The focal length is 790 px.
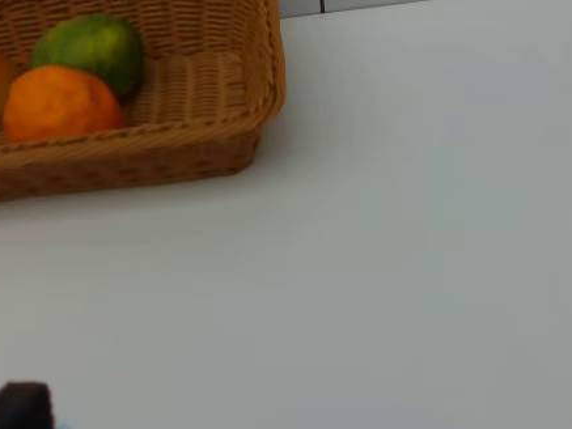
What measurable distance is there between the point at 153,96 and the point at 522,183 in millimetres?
279

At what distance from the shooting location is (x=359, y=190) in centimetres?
52.9

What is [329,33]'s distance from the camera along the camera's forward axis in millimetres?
657

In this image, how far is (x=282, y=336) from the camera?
1.493 feet

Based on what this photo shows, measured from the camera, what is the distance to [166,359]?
45.5cm

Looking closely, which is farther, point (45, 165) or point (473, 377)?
point (45, 165)

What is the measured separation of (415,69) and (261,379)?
0.291 metres

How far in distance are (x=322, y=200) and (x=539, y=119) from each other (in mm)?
167

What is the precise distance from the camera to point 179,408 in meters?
0.431

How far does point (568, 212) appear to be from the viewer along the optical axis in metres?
0.494

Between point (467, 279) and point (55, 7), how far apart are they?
0.365 m

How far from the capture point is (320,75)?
62.0cm

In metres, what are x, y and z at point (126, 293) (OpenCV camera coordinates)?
(-0.099, 0.049, 0.492)

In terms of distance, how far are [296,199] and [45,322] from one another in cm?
17.7

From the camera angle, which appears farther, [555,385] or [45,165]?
[45,165]

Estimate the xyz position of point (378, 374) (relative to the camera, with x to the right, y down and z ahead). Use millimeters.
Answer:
(51, 88, 431)

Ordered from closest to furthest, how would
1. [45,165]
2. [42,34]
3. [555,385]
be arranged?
[555,385]
[45,165]
[42,34]

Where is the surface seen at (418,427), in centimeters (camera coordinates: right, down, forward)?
(6.8, 11.0, 40.7)

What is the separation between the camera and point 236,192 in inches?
21.30

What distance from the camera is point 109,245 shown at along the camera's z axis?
1.711ft

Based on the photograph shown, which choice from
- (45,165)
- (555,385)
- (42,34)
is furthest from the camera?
(42,34)

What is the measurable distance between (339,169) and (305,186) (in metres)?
0.028

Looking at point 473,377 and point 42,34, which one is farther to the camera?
point 42,34
